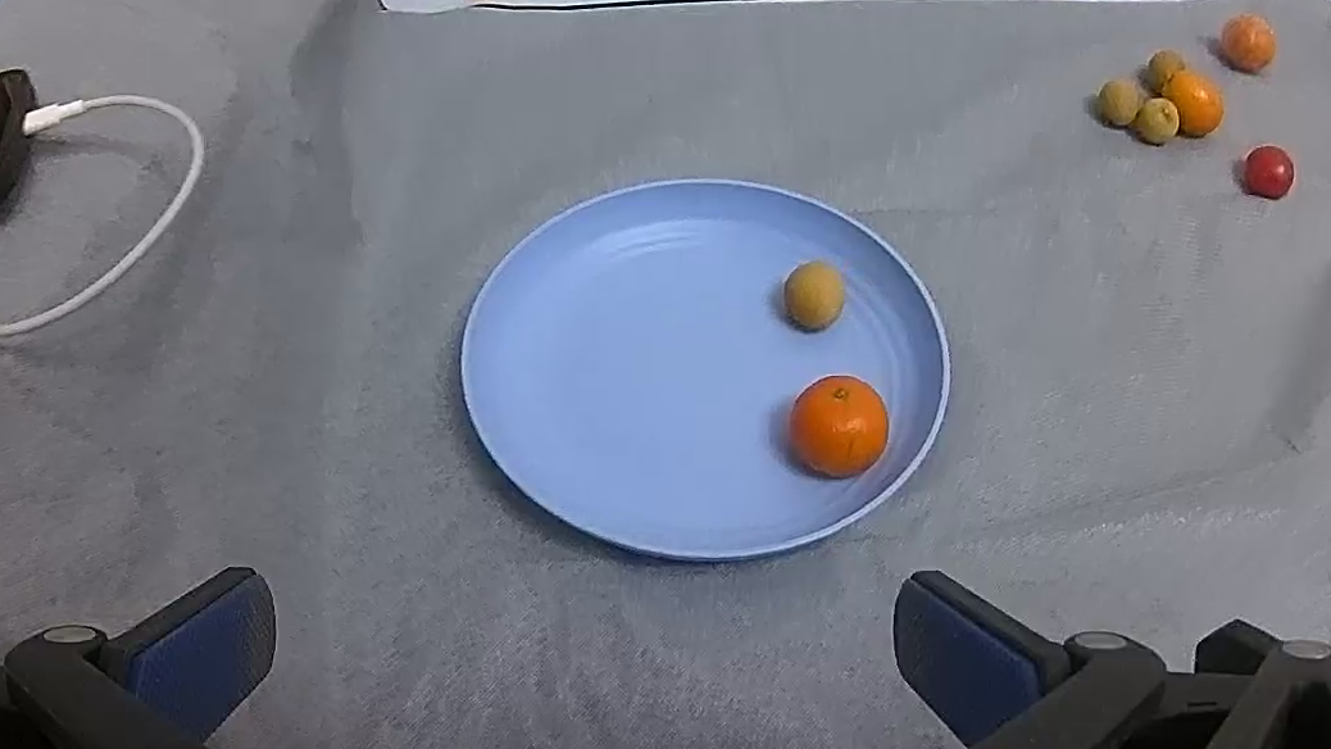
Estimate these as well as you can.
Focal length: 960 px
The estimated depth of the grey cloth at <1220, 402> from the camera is 35.3 centimeters.
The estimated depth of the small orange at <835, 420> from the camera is 34.2 centimeters.
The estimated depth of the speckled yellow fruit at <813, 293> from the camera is 39.2 centimeters.
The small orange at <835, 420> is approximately 3.7 centimeters in width.
